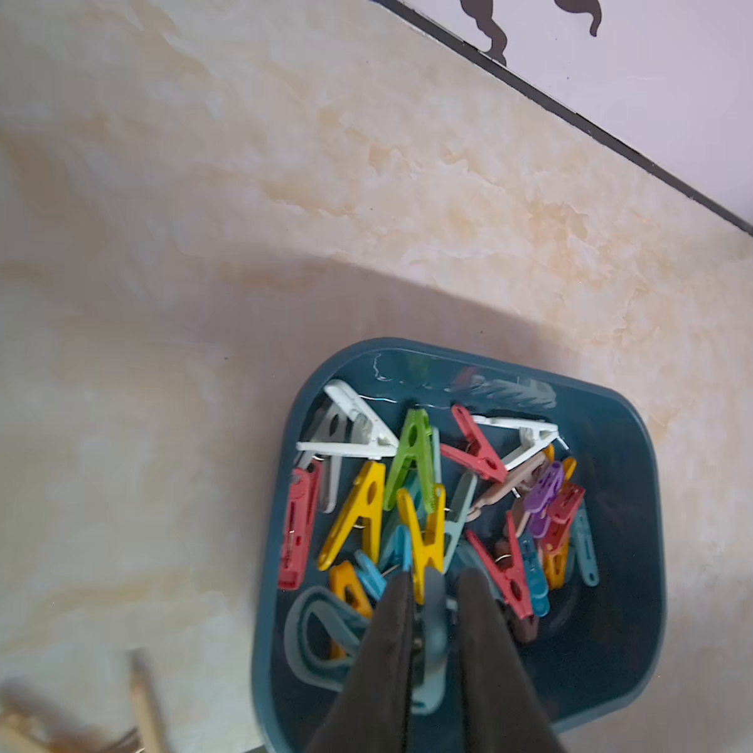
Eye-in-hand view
(1) how much further forward from the fingertips to the green clothespin at column 415, row 448
Solution: Close to 13 cm.
(2) how much further forward from the fingertips to the yellow peg at column 365, row 497
Solution: Close to 11 cm.
(3) do i go right to grab the yellow peg at column 365, row 497?
Solution: no
